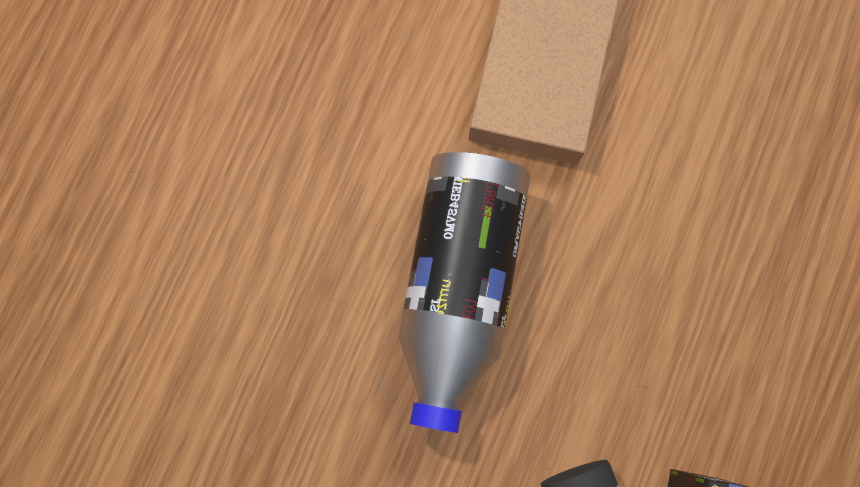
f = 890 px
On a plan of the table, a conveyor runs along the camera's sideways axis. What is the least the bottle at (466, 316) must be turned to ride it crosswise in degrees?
12°
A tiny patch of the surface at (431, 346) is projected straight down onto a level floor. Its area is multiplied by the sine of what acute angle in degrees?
55°
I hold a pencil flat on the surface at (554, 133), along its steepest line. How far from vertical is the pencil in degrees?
90°
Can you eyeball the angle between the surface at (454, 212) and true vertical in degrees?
70°
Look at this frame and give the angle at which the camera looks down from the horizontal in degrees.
80°
